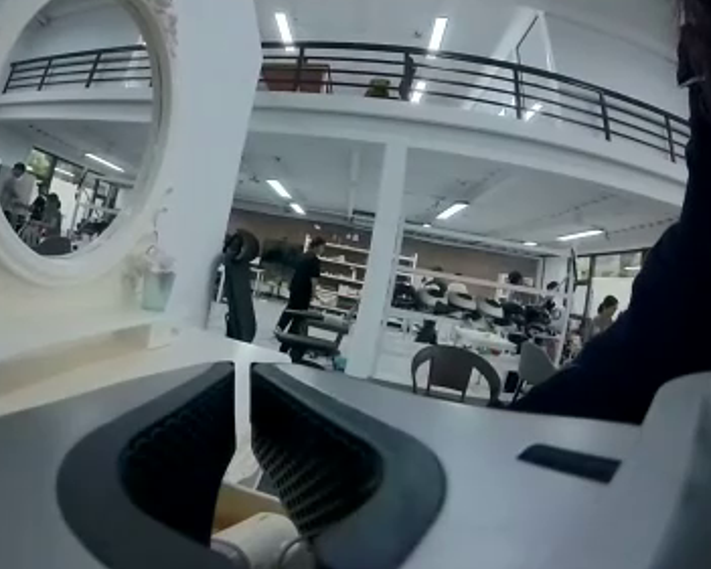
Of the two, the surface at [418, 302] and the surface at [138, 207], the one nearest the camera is the surface at [138, 207].
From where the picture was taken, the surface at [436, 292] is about 326 centimetres away.
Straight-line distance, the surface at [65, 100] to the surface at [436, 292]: 325 centimetres.
